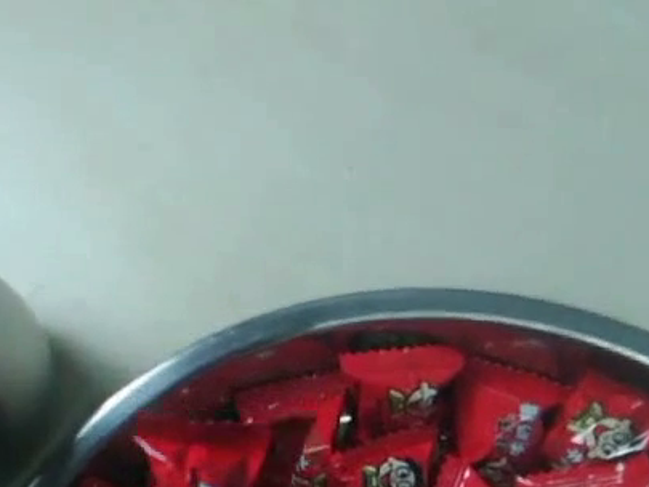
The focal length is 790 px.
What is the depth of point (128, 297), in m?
0.237
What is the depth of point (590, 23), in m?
0.243
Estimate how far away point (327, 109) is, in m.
0.246
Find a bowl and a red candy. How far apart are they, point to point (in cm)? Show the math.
Bowl: pixel (558, 340), depth ≈ 18.5 cm
Red candy: pixel (608, 420), depth ≈ 18.7 cm
Offset in the image plane ≈ 2.3 cm
Depth offset = 18.7 - 18.5 = 0.2 cm
Straight-line distance = sqrt(offset in the image plane^2 + depth offset^2) = sqrt(2.3^2 + 0.2^2) = 2.3 cm
